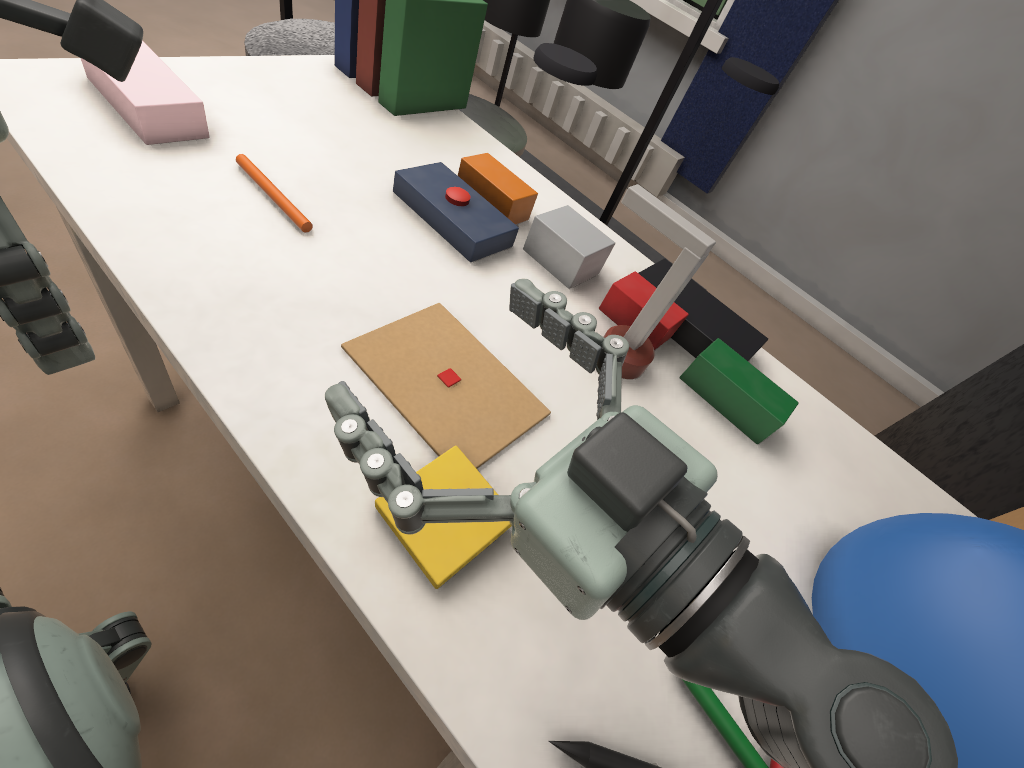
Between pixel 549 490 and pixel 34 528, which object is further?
pixel 34 528

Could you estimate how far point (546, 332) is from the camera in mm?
297

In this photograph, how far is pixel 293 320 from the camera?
0.523 meters

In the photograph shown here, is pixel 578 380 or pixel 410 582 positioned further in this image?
pixel 578 380

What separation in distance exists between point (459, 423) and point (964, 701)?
1.535 ft

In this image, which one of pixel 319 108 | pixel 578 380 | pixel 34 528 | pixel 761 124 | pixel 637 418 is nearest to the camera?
pixel 637 418

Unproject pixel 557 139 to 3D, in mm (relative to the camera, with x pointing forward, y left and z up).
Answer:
(2828, -269, 1445)

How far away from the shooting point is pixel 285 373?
48.0 centimetres

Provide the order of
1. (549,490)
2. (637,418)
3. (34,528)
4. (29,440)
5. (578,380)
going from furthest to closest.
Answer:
(29,440)
(34,528)
(578,380)
(637,418)
(549,490)

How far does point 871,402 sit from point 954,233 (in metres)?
0.748

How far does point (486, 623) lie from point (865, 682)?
290mm

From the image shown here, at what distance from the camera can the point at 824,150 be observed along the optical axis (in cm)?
212.5

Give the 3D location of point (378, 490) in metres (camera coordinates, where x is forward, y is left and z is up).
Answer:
(0.228, 0.064, -0.051)

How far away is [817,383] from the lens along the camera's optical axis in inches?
81.23

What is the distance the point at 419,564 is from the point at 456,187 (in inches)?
20.91

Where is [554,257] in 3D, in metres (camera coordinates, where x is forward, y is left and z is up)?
(0.696, -0.062, 0.184)

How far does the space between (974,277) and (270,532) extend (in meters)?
2.719

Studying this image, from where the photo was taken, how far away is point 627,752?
1.198 ft

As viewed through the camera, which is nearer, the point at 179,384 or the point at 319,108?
the point at 319,108

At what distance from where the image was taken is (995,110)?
1.742 meters

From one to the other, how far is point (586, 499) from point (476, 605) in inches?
9.80

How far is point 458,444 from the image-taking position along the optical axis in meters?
0.481

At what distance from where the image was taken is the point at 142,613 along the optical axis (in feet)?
3.022
